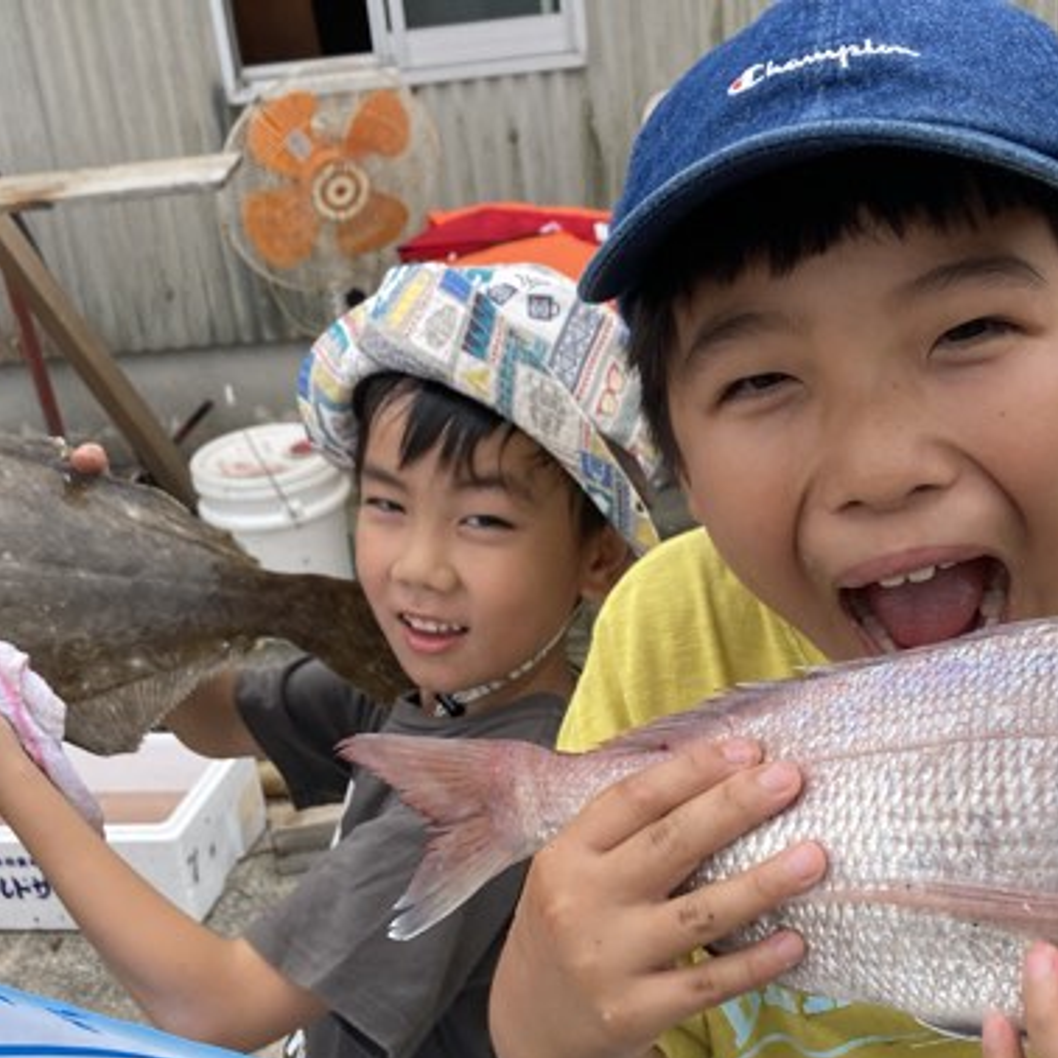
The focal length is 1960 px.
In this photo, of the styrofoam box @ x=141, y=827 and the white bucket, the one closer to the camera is the styrofoam box.
